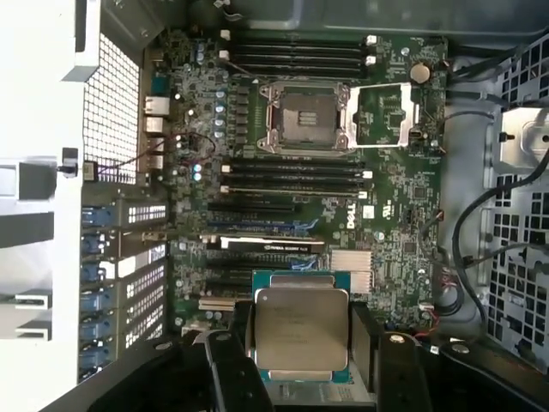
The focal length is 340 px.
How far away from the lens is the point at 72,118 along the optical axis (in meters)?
0.209

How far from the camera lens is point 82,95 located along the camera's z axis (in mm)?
209

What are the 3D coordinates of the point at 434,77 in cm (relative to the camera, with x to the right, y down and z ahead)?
(16.8, -14.0, 35.5)

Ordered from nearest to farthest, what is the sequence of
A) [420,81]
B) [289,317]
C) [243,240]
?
1. [289,317]
2. [243,240]
3. [420,81]

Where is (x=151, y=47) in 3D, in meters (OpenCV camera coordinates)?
(-0.122, -0.160, 0.331)

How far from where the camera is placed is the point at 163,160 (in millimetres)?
347

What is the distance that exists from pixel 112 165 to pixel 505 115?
324mm

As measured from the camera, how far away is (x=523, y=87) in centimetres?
32.9

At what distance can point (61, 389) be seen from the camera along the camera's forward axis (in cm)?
21.4

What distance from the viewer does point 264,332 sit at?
6.18 inches

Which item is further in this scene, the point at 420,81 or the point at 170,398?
the point at 420,81

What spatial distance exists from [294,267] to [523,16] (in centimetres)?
32.3

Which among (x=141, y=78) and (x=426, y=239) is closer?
(x=141, y=78)

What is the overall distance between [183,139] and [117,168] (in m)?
0.090

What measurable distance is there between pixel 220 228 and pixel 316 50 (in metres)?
0.213

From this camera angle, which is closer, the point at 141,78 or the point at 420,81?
the point at 141,78

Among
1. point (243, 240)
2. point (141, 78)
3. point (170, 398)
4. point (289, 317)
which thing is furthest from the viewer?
point (141, 78)

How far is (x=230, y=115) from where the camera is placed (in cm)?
35.6

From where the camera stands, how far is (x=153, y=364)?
9.3 cm

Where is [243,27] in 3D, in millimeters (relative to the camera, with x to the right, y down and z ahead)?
(-33, -190, 350)

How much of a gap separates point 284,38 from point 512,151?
0.788 ft

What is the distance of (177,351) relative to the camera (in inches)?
4.02

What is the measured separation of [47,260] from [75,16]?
0.901 feet
